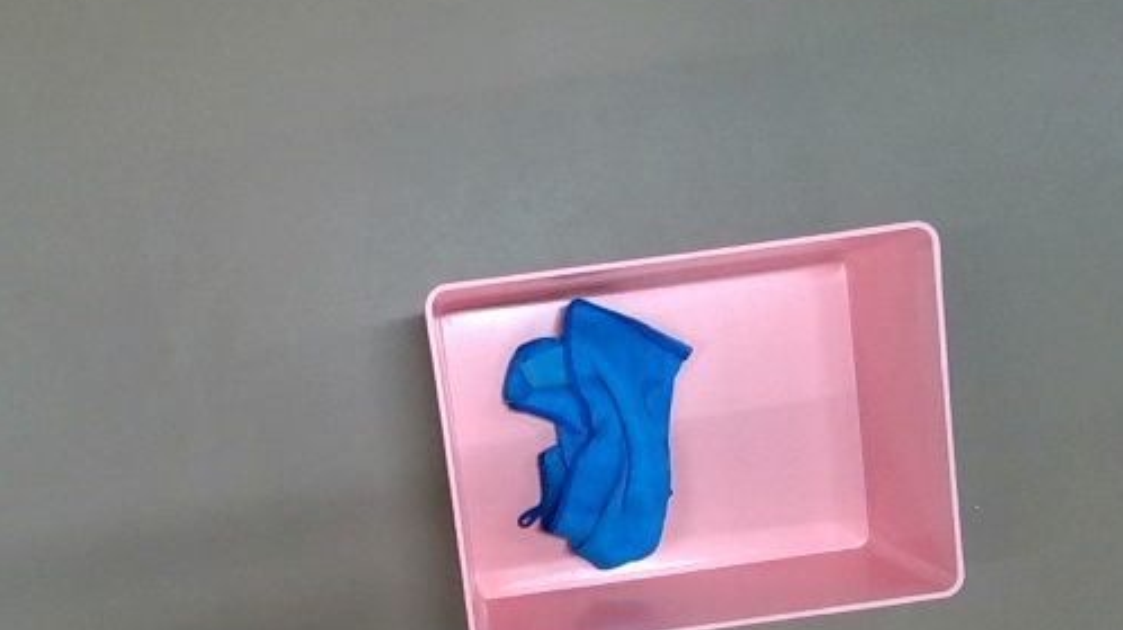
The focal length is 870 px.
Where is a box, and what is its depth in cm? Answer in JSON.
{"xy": [815, 480], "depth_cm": 64.9}
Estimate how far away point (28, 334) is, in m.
0.64
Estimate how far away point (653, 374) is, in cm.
61.4
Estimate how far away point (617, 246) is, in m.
0.63
